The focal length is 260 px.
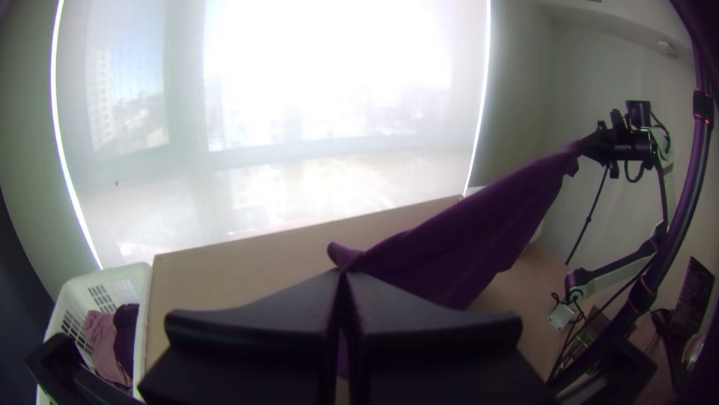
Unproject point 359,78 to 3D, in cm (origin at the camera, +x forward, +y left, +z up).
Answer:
(86.8, -6.8, 47.6)

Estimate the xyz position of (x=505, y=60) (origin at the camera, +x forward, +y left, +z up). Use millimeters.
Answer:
(1052, -912, 821)

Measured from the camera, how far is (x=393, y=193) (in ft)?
3.881

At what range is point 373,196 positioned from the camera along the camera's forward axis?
114.5 centimetres

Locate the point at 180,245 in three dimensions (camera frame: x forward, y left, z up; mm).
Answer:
(883, 645, -151)

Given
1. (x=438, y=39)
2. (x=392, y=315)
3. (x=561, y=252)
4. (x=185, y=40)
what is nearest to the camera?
(x=392, y=315)

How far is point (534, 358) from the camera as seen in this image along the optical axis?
1.211ft

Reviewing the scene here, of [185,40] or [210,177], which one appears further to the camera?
[210,177]

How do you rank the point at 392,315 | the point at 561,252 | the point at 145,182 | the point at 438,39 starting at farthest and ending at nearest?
the point at 561,252 → the point at 438,39 → the point at 145,182 → the point at 392,315

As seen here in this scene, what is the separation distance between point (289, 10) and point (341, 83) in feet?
1.079

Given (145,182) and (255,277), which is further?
(145,182)

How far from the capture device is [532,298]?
0.526 metres

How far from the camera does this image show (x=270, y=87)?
0.771 m

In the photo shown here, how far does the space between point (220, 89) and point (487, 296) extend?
3.231ft

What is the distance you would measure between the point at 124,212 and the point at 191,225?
0.952ft

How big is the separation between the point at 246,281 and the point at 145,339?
296mm

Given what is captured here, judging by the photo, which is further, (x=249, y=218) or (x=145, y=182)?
(x=249, y=218)

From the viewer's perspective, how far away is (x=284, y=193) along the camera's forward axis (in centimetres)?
97.8

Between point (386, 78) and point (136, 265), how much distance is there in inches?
42.59

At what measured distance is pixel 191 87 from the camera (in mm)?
661

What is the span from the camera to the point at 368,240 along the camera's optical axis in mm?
767

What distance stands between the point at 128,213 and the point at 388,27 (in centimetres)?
121.3

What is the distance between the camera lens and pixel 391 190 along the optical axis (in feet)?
3.831
